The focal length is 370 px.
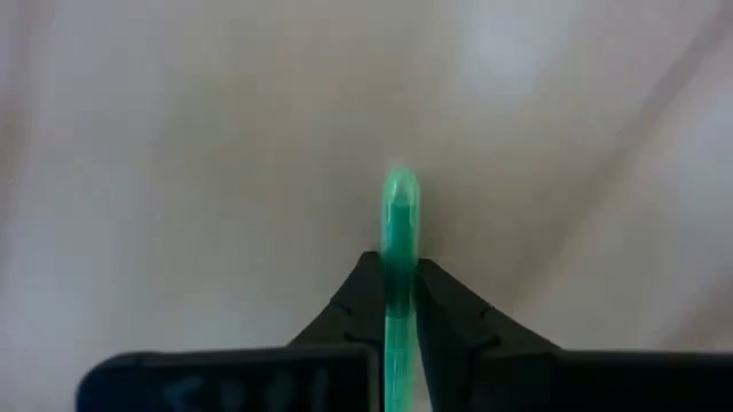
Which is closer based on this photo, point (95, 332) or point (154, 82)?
point (154, 82)

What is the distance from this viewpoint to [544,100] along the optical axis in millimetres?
79

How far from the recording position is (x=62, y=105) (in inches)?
3.20

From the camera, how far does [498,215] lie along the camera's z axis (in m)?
0.086

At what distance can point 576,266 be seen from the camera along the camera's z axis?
0.095 meters

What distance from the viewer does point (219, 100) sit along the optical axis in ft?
0.264

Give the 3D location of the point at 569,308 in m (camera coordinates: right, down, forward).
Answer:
(0.054, 0.027, 0.100)

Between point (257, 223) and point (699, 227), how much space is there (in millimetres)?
109

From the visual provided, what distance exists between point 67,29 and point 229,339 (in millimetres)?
83

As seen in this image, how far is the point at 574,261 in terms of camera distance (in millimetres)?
95

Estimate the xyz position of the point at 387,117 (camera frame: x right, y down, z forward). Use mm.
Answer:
(4, -20, 81)

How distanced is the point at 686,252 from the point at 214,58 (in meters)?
0.122

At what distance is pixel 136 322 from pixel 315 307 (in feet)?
0.169

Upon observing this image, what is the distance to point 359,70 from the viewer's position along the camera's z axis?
0.255ft

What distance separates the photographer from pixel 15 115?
0.082m

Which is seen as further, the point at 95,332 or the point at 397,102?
the point at 95,332

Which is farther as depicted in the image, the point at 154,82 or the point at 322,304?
the point at 322,304

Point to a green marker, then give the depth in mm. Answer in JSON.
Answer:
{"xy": [399, 218], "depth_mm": 86}
